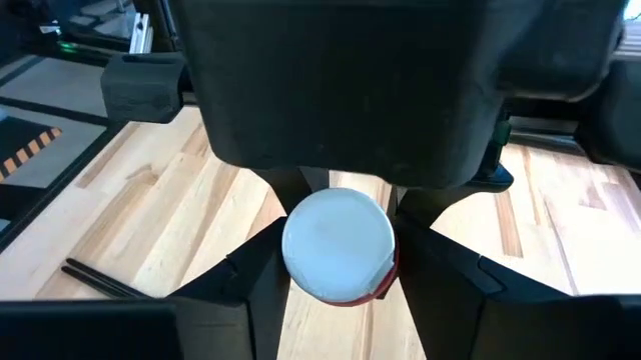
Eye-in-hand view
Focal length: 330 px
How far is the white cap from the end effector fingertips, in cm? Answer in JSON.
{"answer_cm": 3}
